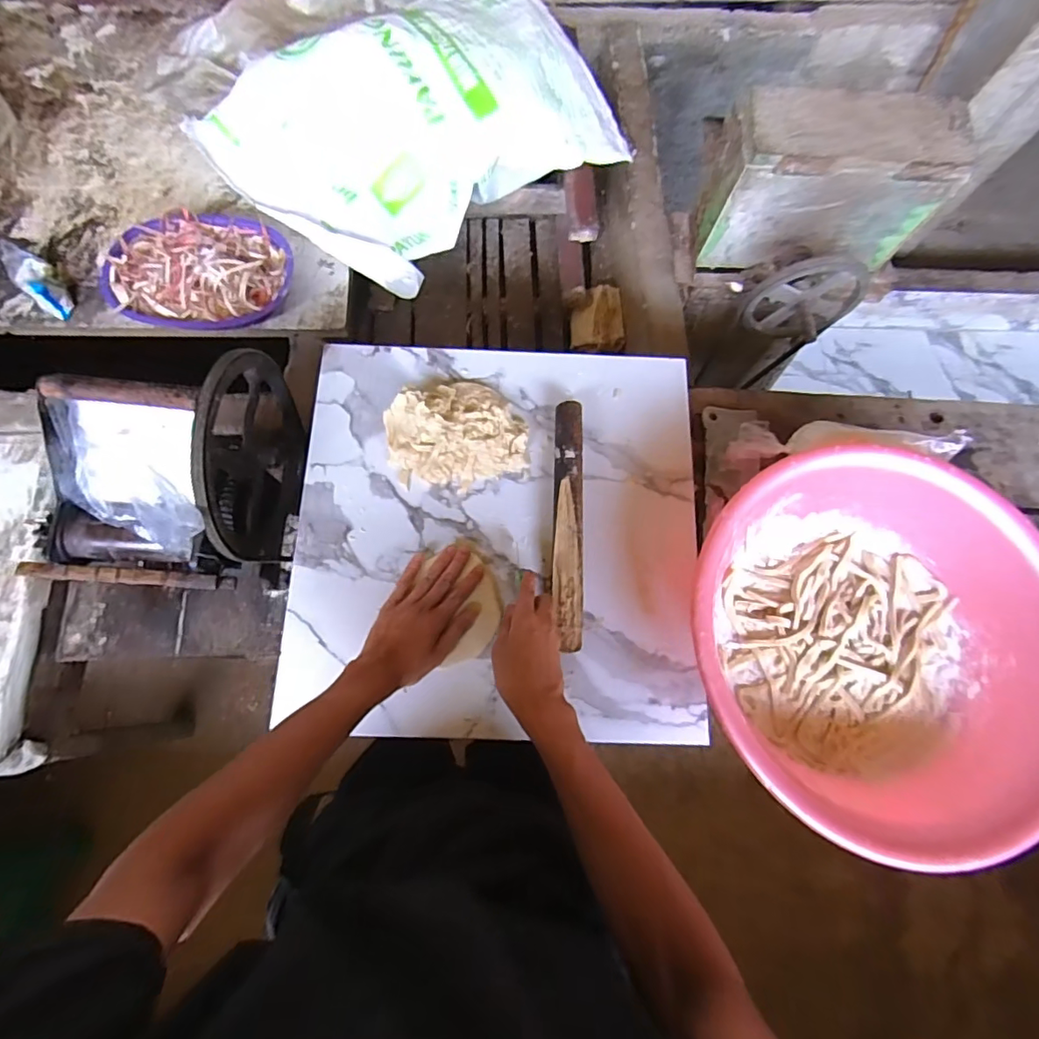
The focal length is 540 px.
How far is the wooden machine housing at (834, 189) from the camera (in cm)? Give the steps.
Opposite edges: (707, 179), (965, 177)
Physical span ~ 43.2 cm
Apparent span = sqrt((965 - 707)**2 + (179 - 177)**2) = 258 px
Depth = focal length * physical span / apparent span = 540 * 43.2 / 258 = 90.4 cm
